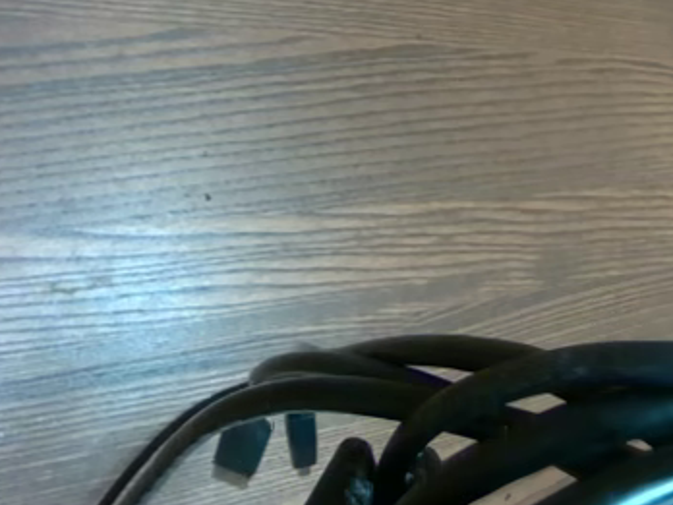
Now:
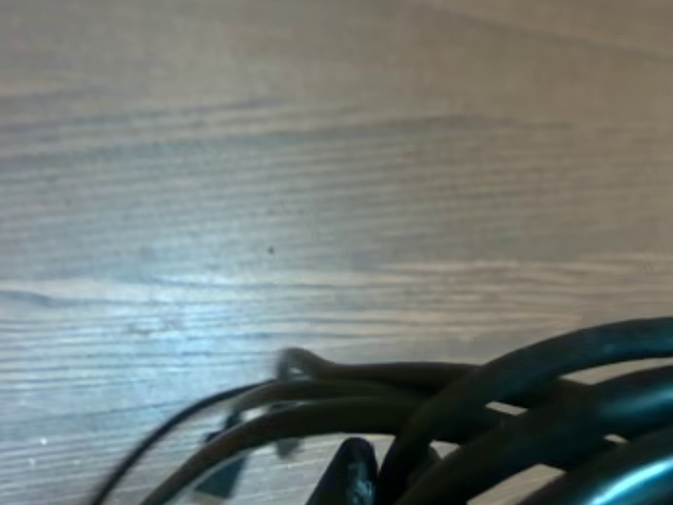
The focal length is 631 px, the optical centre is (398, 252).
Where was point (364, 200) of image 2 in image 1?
[308, 138]
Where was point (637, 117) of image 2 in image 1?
[596, 45]
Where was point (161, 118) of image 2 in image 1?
[74, 51]
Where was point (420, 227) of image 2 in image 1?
[370, 166]
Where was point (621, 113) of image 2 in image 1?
[580, 41]
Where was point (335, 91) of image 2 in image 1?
[272, 19]
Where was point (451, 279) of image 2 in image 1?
[404, 221]
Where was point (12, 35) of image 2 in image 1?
out of view
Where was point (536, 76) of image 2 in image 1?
[491, 1]
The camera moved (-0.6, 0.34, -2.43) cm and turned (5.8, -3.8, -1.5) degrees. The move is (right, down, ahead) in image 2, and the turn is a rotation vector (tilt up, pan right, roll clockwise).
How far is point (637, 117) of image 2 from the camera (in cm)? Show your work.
Same point in image 1: (596, 45)
Lens distortion: small
With the camera's turn undone = (596, 45) rotated by (-5.8, 3.8, 1.5) degrees = (641, 115)
Shift in x = 641 - 637 = 4 px, too small to triangulate
Depth ~ 58.0 cm
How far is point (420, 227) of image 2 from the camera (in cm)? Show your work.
Same point in image 1: (370, 166)
Lens distortion: small
With the camera's turn undone = (370, 166) rotated by (-5.8, 3.8, 1.5) degrees = (413, 230)
Shift in x = 413 - 420 = -7 px, too small to triangulate
Depth ~ 44.7 cm
